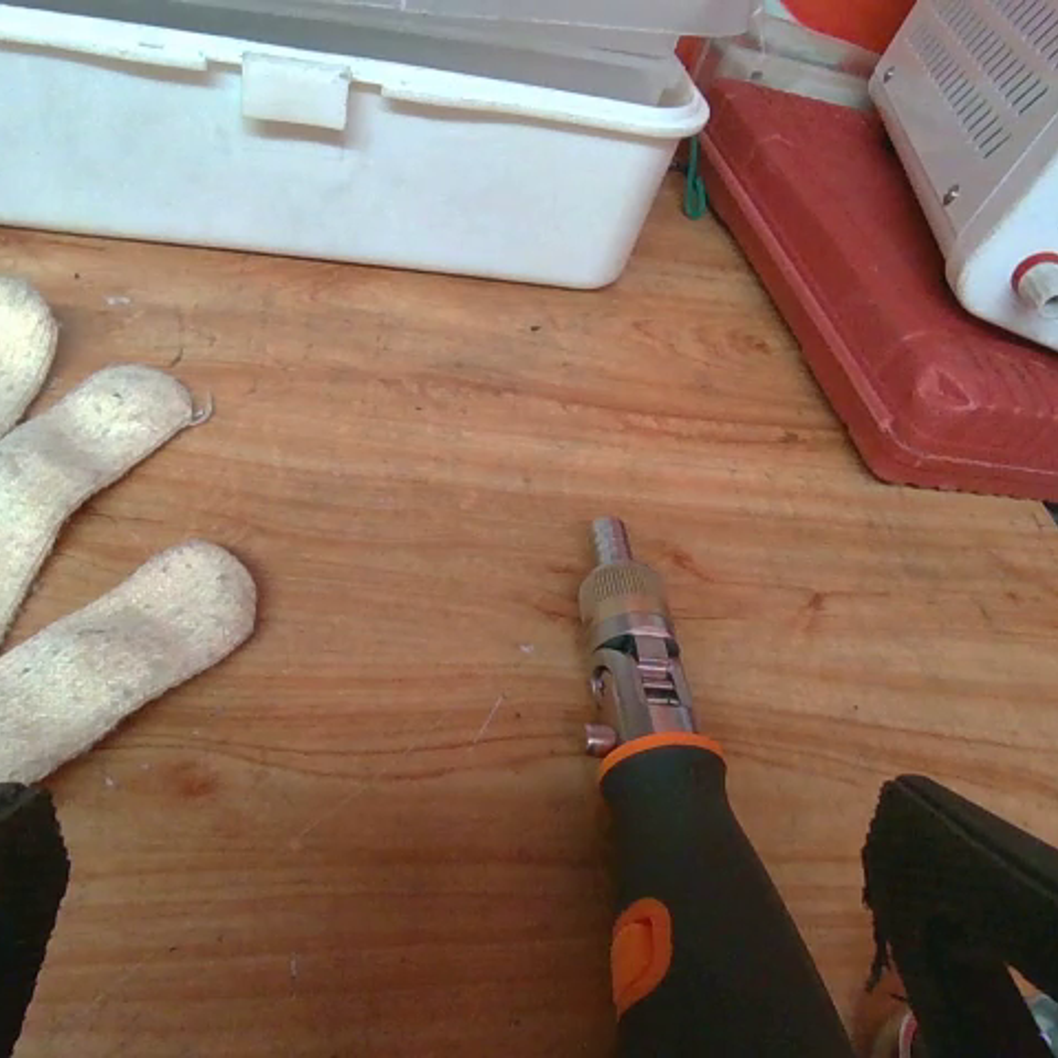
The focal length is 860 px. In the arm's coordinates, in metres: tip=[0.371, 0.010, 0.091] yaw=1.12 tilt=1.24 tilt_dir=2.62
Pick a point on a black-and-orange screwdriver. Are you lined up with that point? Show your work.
Black-and-orange screwdriver: pixel (715, 979)
Going straight down, the gripper lands at: (381, 1013)
Error right in the picture ≈ 0.050 m
Error up in the picture ≈ 0.000 m
Picture right, in the arm's axes = (cos(yaw), sin(yaw)) = (cos(1.12), sin(1.12)) = (0.436, 0.900)
Picture up, in the arm's axes = (-sin(yaw), cos(yaw)) = (-0.900, 0.436)
Move = error right * picture right + error up * picture up = 0.050 * (0.436, 0.900) + 0.000 * (-0.900, 0.436) = (0.022, 0.045) m
Target = tip + move = (0.371, 0.010) + (0.022, 0.045) = (0.393, 0.055) m
Distance to move = sqrt(0.022^2 + 0.045^2) = 0.050 m
Lined up (within 0.02 m)? 0.050 >= 0.02, so no
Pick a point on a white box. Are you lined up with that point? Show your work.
White box: pixel (34, 120)
Going straight down, the gripper lands at: (381, 1013)
Error right in the picture ≈ -0.129 m
Error up in the picture ≈ 0.223 m
Picture right, in the arm's axes = (cos(yaw), sin(yaw)) = (cos(1.12), sin(1.12)) = (0.436, 0.900)
Picture up, in the arm's axes = (-sin(yaw), cos(yaw)) = (-0.900, 0.436)
Move = error right * picture right + error up * picture up = -0.129 * (0.436, 0.900) + 0.223 * (-0.900, 0.436) = (-0.257, -0.019) m
Target = tip + move = (0.371, 0.010) + (-0.257, -0.019) = (0.114, -0.009) m
Distance to move = sqrt((-0.257)^2 + (-0.019)^2) = 0.258 m
Lined up (within 0.02 m)? 0.258 >= 0.02, so no
